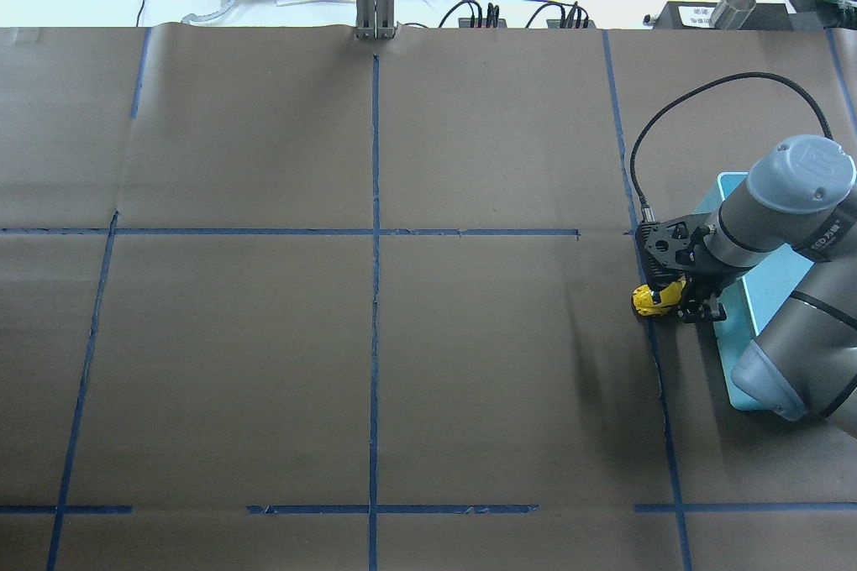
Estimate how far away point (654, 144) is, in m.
0.96
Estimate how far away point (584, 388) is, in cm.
81.8
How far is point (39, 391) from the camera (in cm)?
80.5
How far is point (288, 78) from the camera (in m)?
1.00
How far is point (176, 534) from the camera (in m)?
0.74
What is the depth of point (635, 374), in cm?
82.2
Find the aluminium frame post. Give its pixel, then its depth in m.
(375, 19), 0.992 m
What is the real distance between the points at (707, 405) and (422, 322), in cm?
40.8
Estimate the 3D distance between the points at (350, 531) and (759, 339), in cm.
51.5
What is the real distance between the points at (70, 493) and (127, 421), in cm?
10.9
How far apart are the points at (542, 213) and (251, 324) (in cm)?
47.1
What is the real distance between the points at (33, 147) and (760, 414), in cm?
115.6
